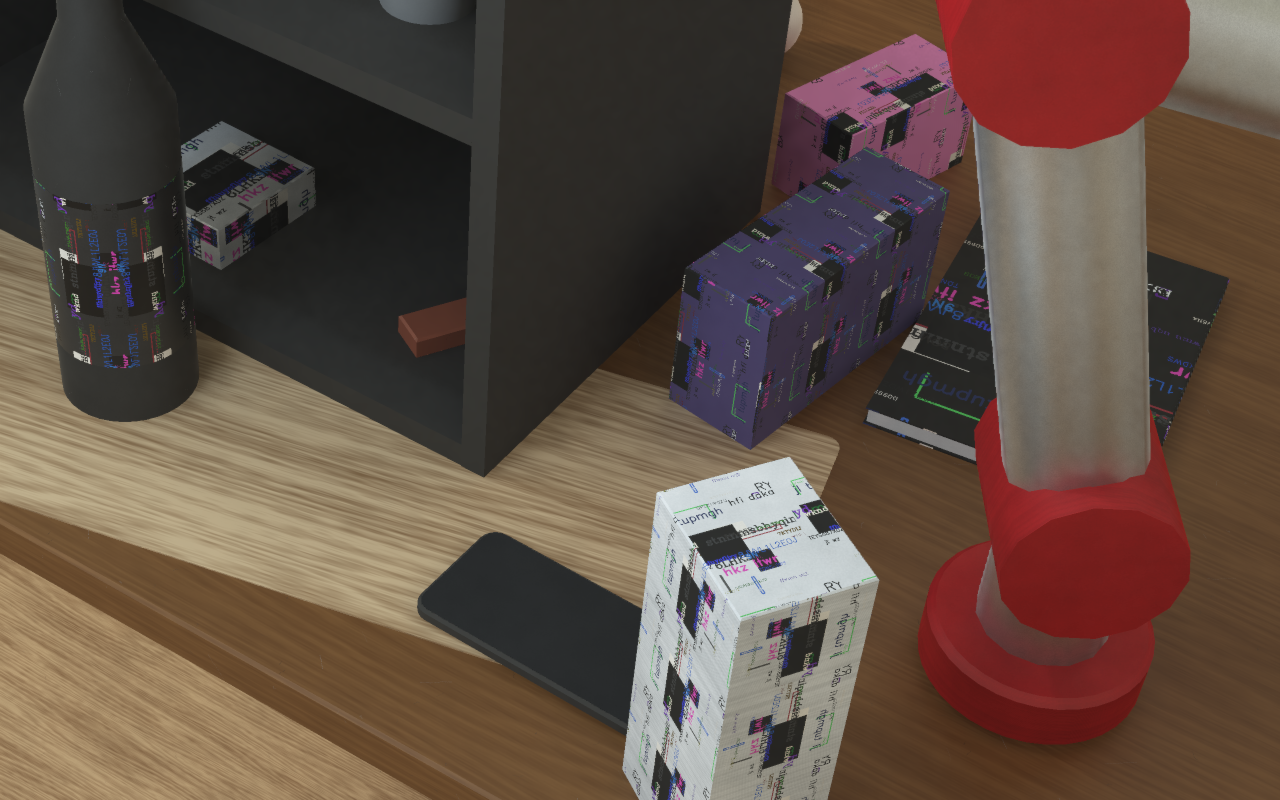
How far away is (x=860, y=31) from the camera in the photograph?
4.939 ft

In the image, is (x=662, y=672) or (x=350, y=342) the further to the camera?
(x=350, y=342)

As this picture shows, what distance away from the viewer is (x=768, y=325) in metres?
1.09

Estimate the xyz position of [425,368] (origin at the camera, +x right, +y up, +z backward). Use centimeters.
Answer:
(-12.3, 1.8, -115.9)

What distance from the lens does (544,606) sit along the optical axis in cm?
104.1

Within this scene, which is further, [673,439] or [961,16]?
[673,439]

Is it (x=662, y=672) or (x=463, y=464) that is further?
(x=463, y=464)

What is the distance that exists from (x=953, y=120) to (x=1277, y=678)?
45.7 cm

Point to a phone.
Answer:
(541, 624)

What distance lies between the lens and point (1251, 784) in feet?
3.30

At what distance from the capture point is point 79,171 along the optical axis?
1015 mm

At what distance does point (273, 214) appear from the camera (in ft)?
4.03

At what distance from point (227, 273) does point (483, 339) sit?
0.23 m

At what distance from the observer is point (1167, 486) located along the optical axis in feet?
3.12

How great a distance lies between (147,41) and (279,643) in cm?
54.2

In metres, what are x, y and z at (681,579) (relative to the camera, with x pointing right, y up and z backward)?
(0.017, -0.075, -0.850)

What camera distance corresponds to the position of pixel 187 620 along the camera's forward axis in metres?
1.03

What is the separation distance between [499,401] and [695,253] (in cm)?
21.5
